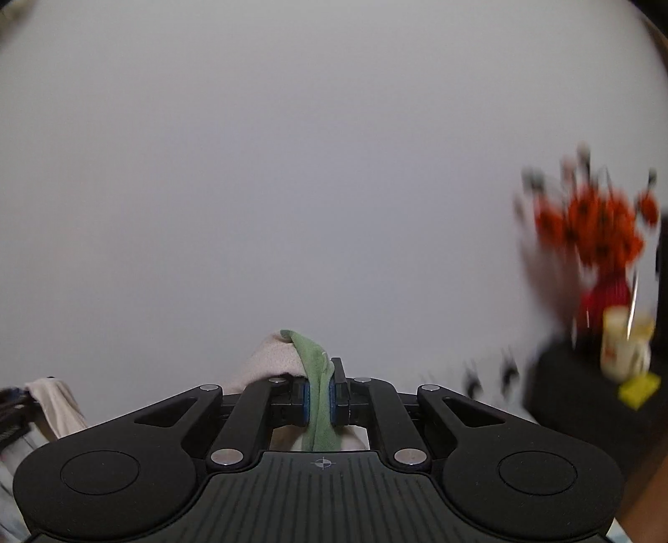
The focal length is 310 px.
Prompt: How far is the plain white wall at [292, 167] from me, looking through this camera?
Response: 44.3 centimetres

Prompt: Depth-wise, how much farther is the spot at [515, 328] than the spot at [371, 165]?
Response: 7.1 centimetres

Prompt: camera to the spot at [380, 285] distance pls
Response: 49.2 centimetres

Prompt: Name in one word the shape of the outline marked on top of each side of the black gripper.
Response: Circle

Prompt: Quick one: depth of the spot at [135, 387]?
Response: 52.4 centimetres

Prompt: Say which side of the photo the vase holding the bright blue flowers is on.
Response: The flowers in the vase are orange-red, not blue, and the vase is on the right side.

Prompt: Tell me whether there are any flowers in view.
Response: Yes, there are flowers.

